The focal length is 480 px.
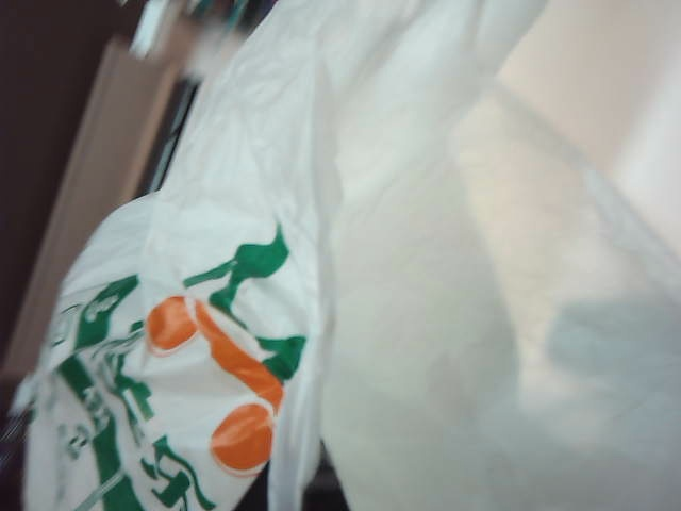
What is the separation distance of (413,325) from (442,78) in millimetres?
125

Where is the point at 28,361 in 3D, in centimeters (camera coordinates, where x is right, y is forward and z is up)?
(-36.0, 54.3, -11.7)

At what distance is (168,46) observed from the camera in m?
0.491

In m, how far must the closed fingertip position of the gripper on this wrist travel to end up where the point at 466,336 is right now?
0.132

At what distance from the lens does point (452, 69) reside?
0.241 meters

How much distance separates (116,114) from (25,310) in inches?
9.34

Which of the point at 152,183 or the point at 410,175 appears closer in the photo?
the point at 410,175

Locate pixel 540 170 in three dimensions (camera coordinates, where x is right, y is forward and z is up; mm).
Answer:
(81, 207, 37)

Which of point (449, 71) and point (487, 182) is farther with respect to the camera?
point (449, 71)

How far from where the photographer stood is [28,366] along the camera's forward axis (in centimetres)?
54.5

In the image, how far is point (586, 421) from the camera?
0.577 feet

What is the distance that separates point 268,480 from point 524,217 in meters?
0.164

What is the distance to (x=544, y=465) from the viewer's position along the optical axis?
7.12 inches

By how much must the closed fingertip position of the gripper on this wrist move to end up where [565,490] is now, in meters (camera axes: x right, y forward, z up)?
(0.087, 0.081, -0.047)

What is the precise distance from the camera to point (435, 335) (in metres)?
0.220

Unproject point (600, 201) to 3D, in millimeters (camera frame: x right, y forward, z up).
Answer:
(97, 188, 21)

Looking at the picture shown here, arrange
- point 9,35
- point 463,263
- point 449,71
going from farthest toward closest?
1. point 9,35
2. point 449,71
3. point 463,263

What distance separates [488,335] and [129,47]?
45.1cm

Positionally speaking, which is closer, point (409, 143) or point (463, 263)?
point (463, 263)

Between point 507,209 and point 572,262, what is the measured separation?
37mm

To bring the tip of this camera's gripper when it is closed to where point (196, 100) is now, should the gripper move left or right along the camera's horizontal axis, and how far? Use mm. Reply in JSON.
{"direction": "left", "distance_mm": 128}

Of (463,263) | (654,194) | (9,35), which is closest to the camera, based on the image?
(654,194)

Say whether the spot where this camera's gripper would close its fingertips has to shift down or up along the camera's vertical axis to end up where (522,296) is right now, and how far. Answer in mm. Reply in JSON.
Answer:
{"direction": "up", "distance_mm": 21}

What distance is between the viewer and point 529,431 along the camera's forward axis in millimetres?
186

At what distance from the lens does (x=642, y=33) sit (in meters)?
0.185

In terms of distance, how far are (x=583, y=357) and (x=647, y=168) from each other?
0.240 feet

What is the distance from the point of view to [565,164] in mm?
200
